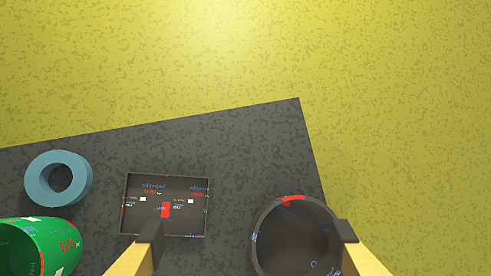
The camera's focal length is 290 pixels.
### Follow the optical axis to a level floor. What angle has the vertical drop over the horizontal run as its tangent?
about 75°

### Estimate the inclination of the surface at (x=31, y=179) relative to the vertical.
about 90°

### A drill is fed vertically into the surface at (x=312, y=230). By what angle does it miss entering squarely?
about 0°

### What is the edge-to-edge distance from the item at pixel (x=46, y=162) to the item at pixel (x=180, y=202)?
about 0.037 m

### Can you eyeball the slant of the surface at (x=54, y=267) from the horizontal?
about 89°

